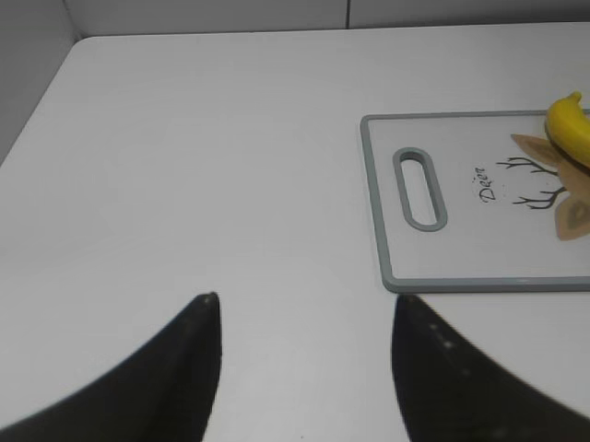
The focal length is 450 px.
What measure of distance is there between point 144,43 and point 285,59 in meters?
0.21

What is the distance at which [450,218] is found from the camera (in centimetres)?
42.5

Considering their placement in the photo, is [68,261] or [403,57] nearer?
[68,261]

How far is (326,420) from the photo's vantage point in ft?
1.05

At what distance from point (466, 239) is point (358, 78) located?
10.63 inches

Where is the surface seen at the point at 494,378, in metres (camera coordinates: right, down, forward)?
(0.034, 0.030, 0.080)

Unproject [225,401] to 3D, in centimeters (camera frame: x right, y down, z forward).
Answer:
(-5.3, 14.1, 33.2)

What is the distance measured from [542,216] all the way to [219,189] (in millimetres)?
311

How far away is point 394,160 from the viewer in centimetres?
47.6

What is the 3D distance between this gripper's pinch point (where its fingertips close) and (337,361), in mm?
245

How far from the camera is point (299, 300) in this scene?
15.03 inches

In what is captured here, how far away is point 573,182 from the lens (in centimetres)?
44.6

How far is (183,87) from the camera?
0.58 meters

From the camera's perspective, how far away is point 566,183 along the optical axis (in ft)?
1.46

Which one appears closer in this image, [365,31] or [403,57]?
[403,57]

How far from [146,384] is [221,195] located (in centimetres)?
39.0

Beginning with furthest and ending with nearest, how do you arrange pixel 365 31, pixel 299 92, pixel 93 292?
pixel 365 31 > pixel 299 92 > pixel 93 292

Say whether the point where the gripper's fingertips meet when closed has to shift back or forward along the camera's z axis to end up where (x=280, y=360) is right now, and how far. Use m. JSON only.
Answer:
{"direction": "forward", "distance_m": 0.229}

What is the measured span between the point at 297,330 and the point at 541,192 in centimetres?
27.1

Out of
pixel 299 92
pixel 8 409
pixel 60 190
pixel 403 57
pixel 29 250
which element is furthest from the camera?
pixel 403 57

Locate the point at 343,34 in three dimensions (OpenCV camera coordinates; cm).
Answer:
(6.5, -24.7, 64.9)

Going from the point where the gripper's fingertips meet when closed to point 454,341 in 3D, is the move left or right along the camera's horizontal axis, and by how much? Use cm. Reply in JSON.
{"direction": "right", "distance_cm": 3.0}

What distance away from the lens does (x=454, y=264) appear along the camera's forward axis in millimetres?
393

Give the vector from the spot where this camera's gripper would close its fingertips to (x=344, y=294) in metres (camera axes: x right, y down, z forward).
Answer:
(0.037, 0.041, 0.264)

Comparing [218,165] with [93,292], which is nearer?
[93,292]

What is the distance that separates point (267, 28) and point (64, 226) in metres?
0.40

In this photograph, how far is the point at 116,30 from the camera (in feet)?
2.16
